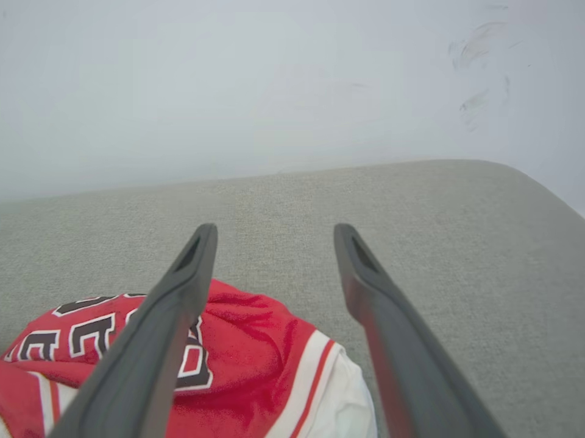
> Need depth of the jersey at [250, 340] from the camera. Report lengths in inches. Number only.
7.4
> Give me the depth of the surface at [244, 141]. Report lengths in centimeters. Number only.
56.0
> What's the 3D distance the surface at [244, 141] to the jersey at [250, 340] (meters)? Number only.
0.440
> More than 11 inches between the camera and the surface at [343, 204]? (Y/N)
Y
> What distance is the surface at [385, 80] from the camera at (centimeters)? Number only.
50.4
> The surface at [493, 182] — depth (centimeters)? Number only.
38.5
